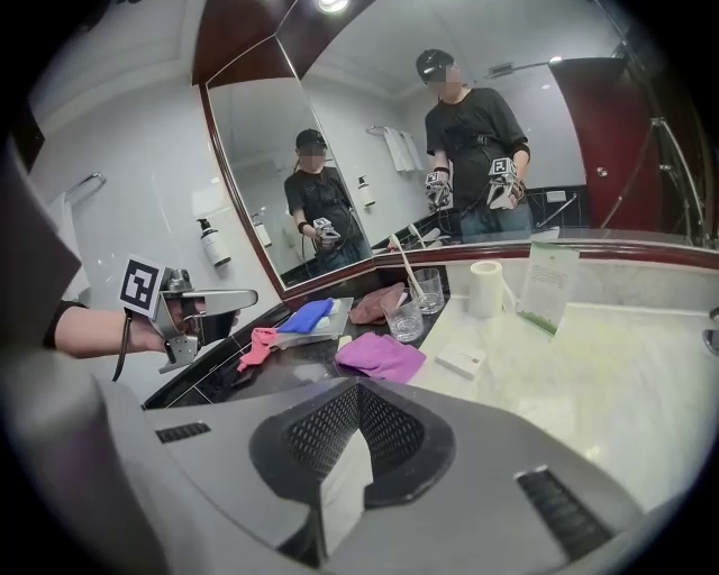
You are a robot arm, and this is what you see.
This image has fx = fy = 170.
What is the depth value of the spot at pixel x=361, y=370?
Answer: 30.4 cm
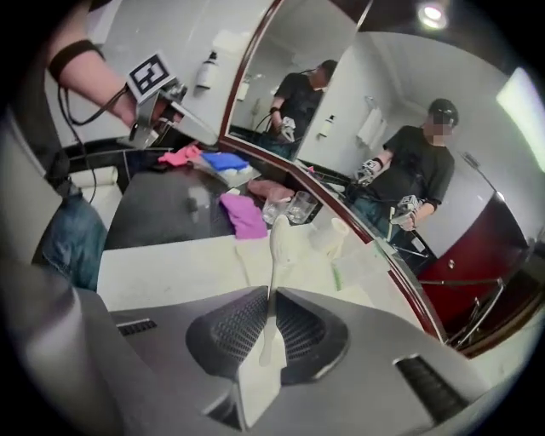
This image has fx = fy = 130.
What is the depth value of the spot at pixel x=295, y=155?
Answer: 50.6 cm
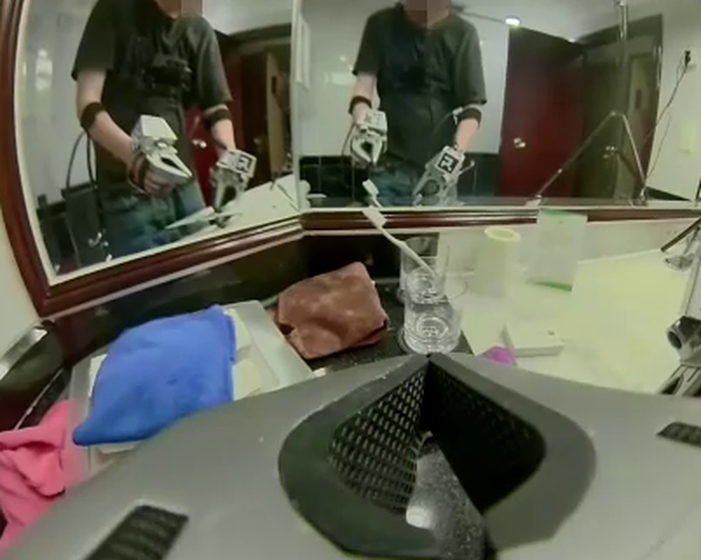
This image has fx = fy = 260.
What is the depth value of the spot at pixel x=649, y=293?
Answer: 31.8 cm
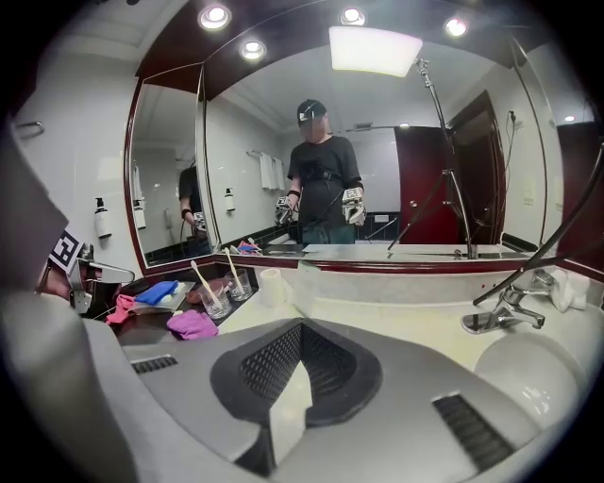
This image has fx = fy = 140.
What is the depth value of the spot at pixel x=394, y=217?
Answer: 218.3 cm
